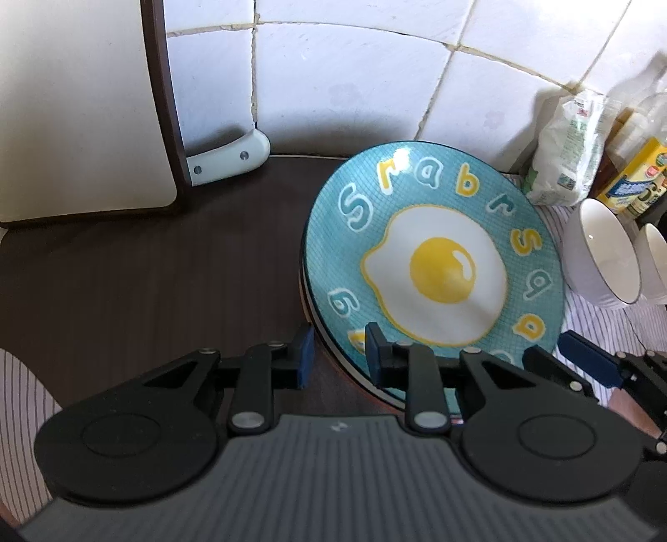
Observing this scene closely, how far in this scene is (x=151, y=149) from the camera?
185 mm

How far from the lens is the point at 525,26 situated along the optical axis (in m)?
0.158

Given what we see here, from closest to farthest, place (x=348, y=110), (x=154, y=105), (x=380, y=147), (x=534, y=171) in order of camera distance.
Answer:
(x=154, y=105), (x=380, y=147), (x=348, y=110), (x=534, y=171)

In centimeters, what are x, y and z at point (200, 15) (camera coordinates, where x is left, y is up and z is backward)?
(9.2, 16.7, -14.8)

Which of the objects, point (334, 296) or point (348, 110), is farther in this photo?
point (348, 110)

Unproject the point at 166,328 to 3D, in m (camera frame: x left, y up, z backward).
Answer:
(0.127, -0.051, -0.204)

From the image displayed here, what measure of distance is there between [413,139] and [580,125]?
0.182 metres

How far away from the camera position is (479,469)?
4.3 cm

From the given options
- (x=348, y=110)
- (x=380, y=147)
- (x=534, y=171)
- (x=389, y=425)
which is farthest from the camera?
(x=534, y=171)

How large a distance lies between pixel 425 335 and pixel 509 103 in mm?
230

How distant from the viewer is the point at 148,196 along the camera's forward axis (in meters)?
0.220

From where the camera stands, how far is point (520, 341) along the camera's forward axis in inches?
7.71

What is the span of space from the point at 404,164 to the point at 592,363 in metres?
0.203

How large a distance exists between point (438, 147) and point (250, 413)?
0.240 meters

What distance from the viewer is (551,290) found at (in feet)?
0.667

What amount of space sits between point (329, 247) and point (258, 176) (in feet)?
0.350

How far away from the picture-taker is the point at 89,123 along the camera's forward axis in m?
0.150

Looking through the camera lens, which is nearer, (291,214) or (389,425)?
(389,425)

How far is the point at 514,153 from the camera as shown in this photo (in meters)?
0.301

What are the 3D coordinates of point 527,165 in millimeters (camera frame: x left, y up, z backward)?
(-233, 115, -313)

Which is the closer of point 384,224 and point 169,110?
point 169,110

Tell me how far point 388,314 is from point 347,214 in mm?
76

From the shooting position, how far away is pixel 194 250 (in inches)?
9.04
